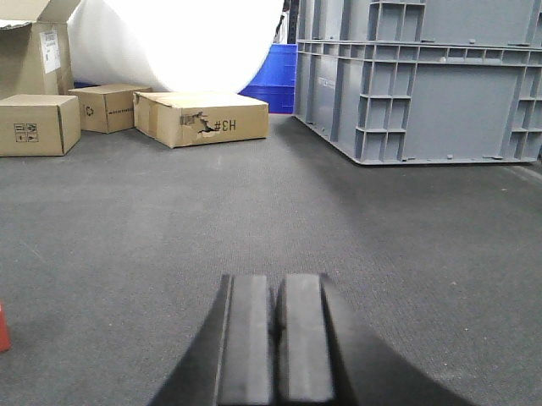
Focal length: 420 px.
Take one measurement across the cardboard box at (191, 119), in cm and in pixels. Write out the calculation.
Real size ≈ 32.5 cm
Edge pixels: (135, 119), (267, 121)
Apparent size = √((267 − 135)² + (121 − 119)²) = 132 px
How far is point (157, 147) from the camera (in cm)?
89.8
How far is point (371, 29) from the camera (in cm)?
74.0
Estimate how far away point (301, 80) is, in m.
1.232
